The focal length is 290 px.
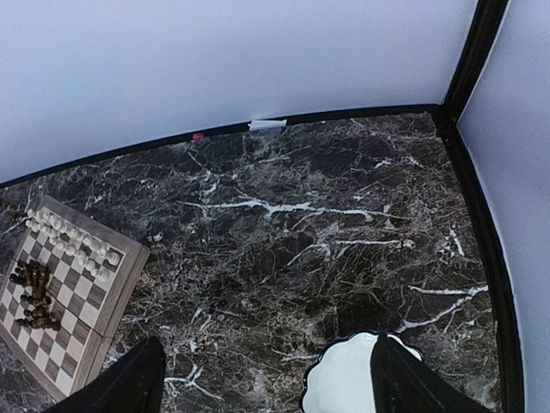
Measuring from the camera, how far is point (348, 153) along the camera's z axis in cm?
42.1

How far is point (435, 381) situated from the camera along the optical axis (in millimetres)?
61

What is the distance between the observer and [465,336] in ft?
0.93

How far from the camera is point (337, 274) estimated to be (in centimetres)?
34.9

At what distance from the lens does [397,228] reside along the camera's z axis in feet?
1.18

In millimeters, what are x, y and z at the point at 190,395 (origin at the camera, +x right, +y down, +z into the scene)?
(-96, 235, 309)

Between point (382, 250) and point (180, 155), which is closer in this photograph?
point (382, 250)

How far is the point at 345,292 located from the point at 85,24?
1.611ft

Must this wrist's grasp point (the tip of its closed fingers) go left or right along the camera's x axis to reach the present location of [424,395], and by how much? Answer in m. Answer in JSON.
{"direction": "right", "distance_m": 0.042}

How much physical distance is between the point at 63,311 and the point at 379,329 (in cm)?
44.5

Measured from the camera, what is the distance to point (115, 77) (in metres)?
0.38

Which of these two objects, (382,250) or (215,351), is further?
(382,250)

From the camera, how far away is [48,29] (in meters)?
0.28

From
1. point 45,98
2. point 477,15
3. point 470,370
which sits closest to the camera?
point 470,370

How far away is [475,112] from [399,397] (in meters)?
0.51

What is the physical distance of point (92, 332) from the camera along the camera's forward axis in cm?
33.6

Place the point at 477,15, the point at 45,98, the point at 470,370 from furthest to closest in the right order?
the point at 45,98
the point at 477,15
the point at 470,370

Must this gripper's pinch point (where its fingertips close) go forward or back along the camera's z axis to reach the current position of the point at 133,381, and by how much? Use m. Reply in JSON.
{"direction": "back", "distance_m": 0.021}

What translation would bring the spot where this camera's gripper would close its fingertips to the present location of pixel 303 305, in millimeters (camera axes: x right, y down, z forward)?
(44, 66, 246)

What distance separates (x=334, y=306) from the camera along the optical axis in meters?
0.33

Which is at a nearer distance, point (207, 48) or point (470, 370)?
point (470, 370)

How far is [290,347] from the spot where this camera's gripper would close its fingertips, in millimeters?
255

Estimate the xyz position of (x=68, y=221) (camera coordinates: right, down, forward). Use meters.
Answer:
(-0.332, 0.024, 0.416)

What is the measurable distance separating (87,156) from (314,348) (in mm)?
559

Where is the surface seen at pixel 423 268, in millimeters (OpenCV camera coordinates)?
(197, 78, 332)

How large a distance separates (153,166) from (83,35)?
0.24m

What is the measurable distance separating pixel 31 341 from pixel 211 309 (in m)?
0.33
